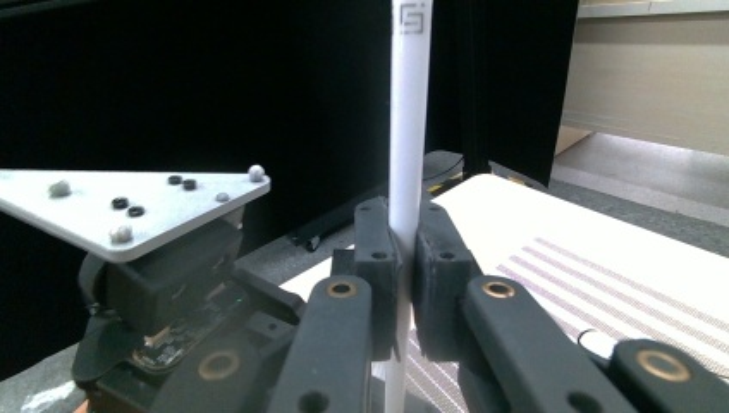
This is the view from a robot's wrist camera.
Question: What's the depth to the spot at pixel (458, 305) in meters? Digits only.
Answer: 0.077

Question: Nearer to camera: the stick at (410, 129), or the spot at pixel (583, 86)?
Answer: stick at (410, 129)

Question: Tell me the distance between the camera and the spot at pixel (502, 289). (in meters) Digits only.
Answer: 0.072

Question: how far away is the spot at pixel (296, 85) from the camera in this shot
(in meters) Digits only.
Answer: 1.281

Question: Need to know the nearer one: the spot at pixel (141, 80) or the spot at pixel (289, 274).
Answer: spot at pixel (141, 80)

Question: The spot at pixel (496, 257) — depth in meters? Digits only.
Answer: 0.440

